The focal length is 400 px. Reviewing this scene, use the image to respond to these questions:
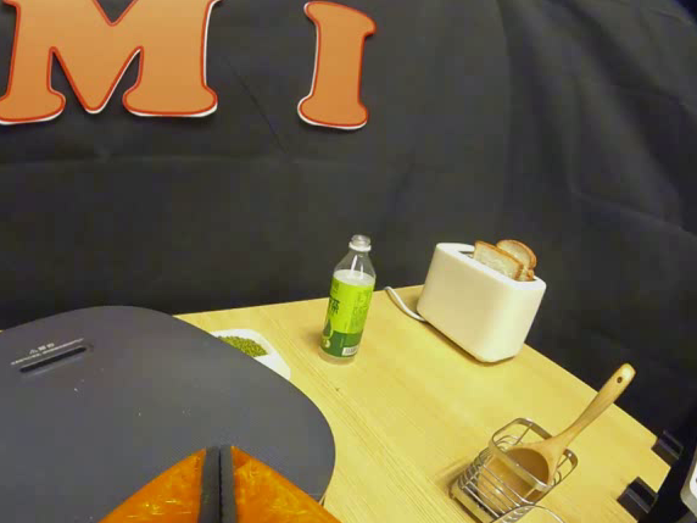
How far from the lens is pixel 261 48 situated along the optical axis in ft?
1.875

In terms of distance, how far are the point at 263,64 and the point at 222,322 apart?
0.523 meters

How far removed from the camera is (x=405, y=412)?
492mm

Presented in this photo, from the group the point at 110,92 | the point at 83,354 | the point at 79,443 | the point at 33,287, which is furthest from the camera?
the point at 33,287

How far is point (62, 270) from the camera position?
53.3cm

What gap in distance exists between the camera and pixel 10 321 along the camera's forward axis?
20.20 inches

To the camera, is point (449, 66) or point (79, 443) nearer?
point (79, 443)

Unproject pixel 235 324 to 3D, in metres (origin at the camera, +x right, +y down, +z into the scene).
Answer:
(-0.192, 0.125, 0.644)

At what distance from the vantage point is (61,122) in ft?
1.433

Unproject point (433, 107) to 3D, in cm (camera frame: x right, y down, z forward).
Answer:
(22.2, -39.3, 83.3)

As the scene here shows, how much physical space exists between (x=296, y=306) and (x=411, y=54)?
669 mm

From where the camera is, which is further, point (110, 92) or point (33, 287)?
point (33, 287)

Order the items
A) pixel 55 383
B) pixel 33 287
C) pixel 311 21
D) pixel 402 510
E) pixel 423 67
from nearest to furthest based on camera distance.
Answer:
pixel 55 383, pixel 402 510, pixel 33 287, pixel 311 21, pixel 423 67

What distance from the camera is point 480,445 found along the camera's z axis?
44.2 centimetres

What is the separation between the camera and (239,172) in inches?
25.42

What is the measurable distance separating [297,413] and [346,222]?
0.659 metres

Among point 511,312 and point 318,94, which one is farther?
point 318,94

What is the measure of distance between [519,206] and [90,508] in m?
1.127

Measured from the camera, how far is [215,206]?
64.6 centimetres

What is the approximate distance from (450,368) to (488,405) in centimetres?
10.8

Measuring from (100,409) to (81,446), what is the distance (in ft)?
0.098

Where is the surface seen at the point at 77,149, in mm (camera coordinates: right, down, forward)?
(-397, -210, 469)

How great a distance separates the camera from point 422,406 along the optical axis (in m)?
0.509
